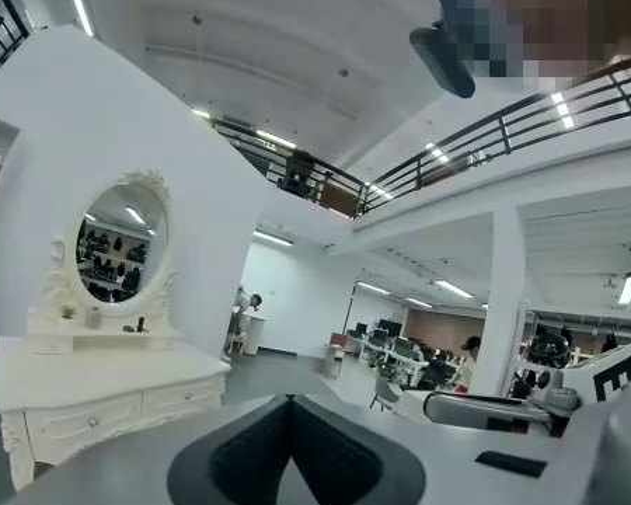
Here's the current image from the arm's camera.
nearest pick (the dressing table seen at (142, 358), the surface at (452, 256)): the dressing table seen at (142, 358)
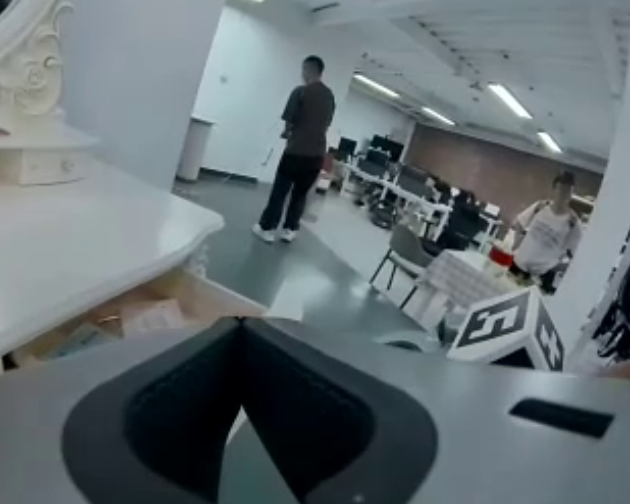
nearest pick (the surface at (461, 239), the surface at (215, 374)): the surface at (215, 374)
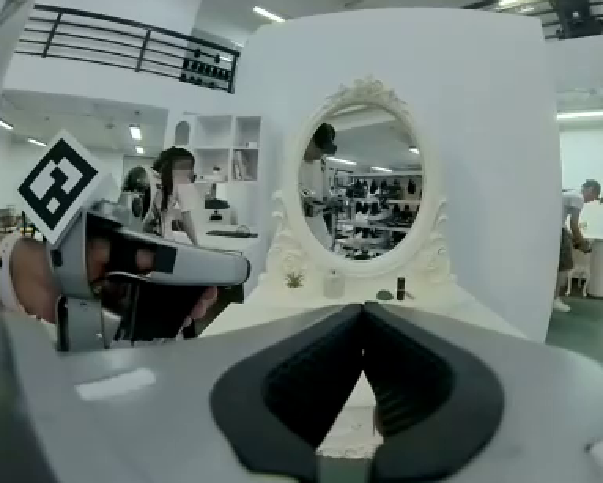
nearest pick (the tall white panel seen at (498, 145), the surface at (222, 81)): the tall white panel seen at (498, 145)
